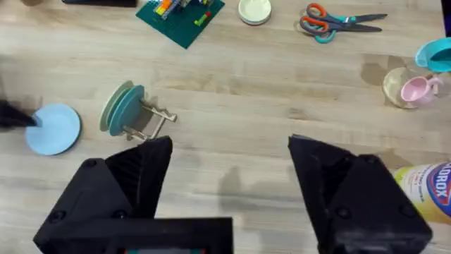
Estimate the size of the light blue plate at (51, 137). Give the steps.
Physical size ≈ 11.6 cm
Opposite edges: (40, 154), (66, 105)
Size in the image = √((66 − 40)² + (154 − 105)²) = 55 px
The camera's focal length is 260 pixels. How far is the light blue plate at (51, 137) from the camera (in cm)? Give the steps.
Depth = focal length × physical size / size in the image = 260 × 11.6 / 55 = 54.8 cm
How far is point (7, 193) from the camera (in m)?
0.535
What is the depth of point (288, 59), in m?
0.617
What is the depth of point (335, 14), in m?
0.651
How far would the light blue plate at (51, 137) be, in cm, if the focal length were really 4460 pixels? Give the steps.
Depth = focal length × physical size / size in the image = 4460 × 11.6 / 55 = 940.7 cm
